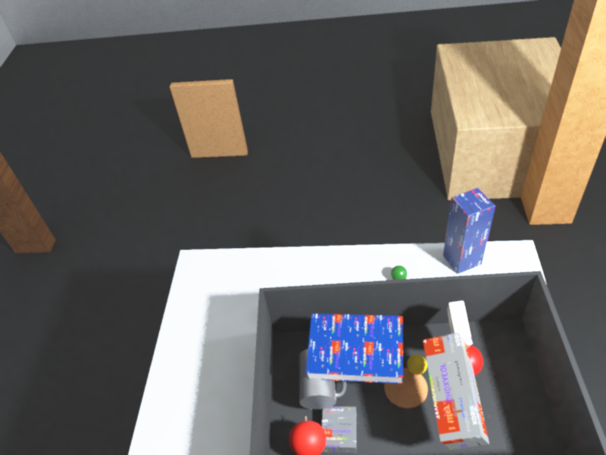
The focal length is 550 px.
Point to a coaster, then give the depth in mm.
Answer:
(407, 390), 1181 mm

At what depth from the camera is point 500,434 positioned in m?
1.105

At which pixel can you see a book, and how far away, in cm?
(356, 348), 110.3 cm

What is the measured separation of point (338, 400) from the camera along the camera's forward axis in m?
1.185

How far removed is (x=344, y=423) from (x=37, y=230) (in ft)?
6.587

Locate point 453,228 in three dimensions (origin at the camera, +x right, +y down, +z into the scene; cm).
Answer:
(36.0, 0.3, 132.1)

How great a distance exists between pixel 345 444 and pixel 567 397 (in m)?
0.432

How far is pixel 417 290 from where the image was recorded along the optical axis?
1.197 metres

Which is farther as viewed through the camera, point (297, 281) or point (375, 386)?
point (297, 281)

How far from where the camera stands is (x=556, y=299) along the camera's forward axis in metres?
2.239

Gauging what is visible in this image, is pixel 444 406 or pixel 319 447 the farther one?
pixel 319 447

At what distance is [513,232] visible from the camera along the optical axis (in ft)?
8.199

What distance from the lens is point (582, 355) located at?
2.063 meters

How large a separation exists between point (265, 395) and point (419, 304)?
39.3 centimetres

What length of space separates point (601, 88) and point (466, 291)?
1242mm

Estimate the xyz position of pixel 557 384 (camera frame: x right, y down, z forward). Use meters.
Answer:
(0.502, 0.310, 1.088)

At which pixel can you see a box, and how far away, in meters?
(339,429), 1.113 meters

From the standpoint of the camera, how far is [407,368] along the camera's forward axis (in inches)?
48.11

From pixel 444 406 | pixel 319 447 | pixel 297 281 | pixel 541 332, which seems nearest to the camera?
pixel 444 406

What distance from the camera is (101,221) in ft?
9.186
